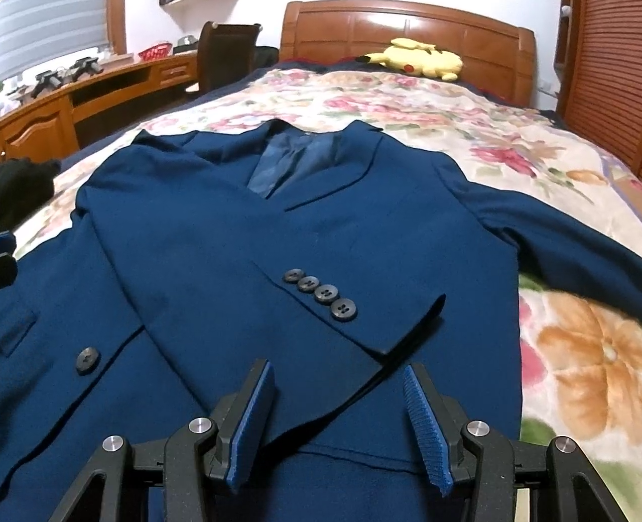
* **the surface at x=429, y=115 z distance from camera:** 74.3 cm
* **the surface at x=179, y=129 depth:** 64.0 cm
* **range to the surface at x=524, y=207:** 21.9 cm
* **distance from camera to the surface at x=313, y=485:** 9.7 cm
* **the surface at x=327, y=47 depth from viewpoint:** 146.7 cm
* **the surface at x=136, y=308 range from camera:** 16.8 cm
